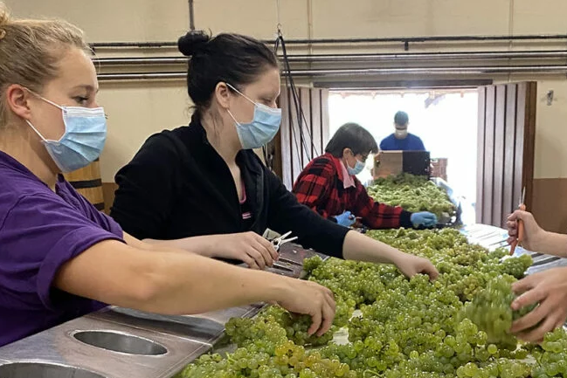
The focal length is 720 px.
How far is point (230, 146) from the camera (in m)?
1.56
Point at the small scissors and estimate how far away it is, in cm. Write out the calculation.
Location: (519, 223)
Edges: (512, 255), (525, 187)
Apparent size = √((525 - 512)² + (255 - 187)²) = 69 px
Real size ≈ 14.8 cm
Depth = focal length · real size / apparent size = 720 · 14.8 / 69 = 154.4 cm
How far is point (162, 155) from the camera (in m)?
1.43
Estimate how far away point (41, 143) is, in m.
1.07
